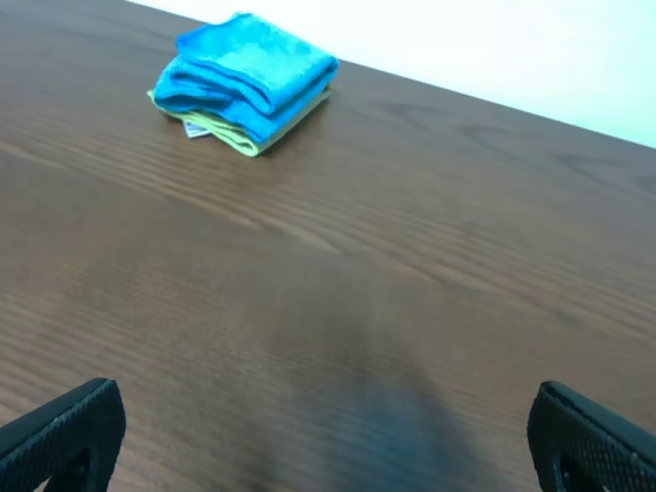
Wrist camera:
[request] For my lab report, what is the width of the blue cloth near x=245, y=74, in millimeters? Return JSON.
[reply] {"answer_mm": 112}
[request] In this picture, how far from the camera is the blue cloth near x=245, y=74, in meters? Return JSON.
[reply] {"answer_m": 0.350}
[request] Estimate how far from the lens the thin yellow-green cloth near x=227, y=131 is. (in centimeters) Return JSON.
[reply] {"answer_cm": 38.2}
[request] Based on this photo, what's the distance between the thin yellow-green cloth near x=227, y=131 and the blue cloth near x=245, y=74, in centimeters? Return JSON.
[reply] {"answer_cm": 5.3}
